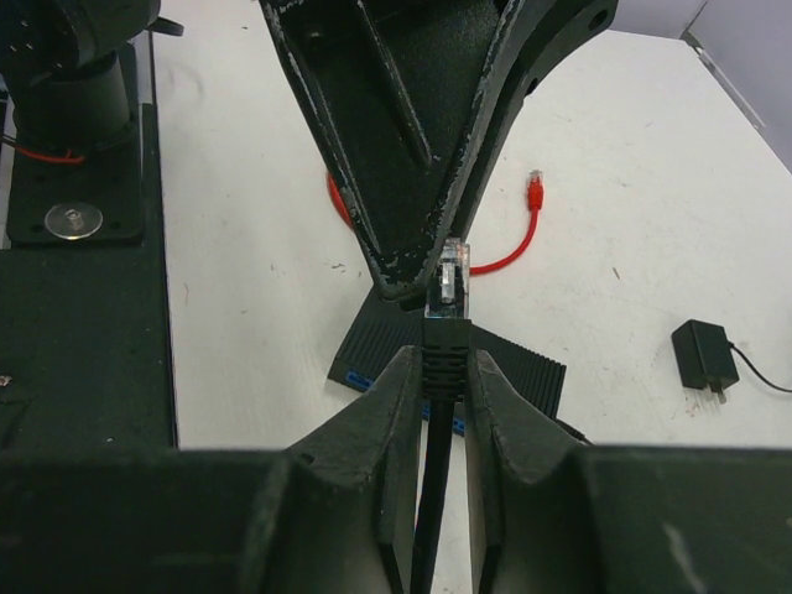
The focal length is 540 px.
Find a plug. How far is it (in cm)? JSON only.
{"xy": [699, 339], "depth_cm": 41.5}
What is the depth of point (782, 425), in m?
0.426
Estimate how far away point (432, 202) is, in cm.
14.0
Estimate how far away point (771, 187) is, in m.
0.633
